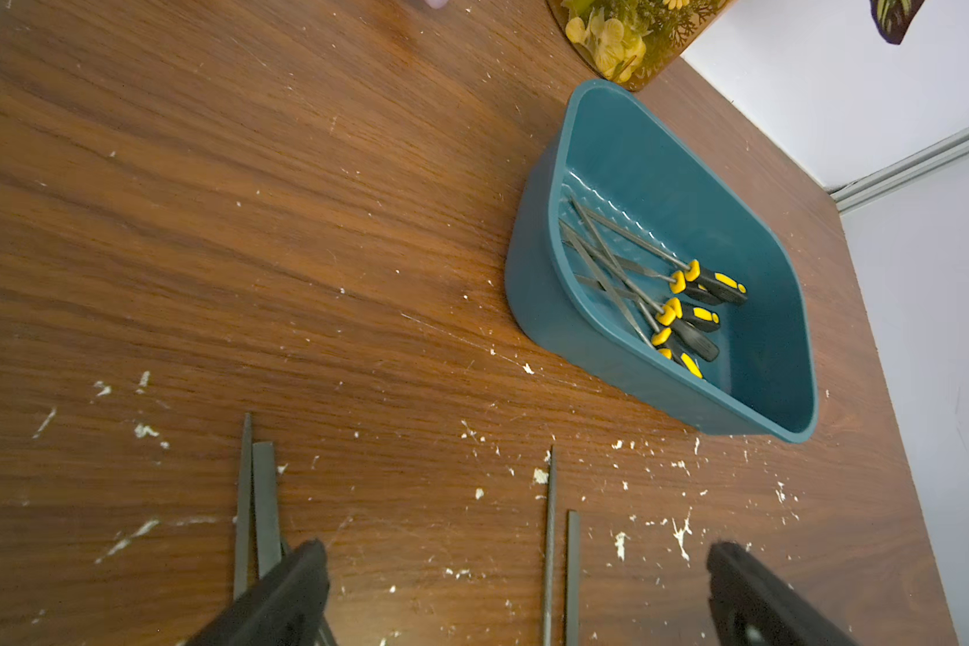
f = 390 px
<question>In the approach direction, what's the distance between the fingertips and the amber plant jar at x=633, y=3, in cm? Number only.</question>
<answer>33.0</answer>
<question>By how much, and which way, is the amber plant jar at x=633, y=3 off to the side of the gripper, in cm?</question>
<answer>9.8 to the right</answer>
<question>What's the sideways correction so the jaws line up with the teal storage box at x=613, y=160, in cm?</question>
<answer>7.3 to the right</answer>
<question>Quick one: in the hand's frame, is the teal storage box at x=613, y=160 up or down from the tool line, and how far, in cm?</question>
<answer>6.3 up</answer>
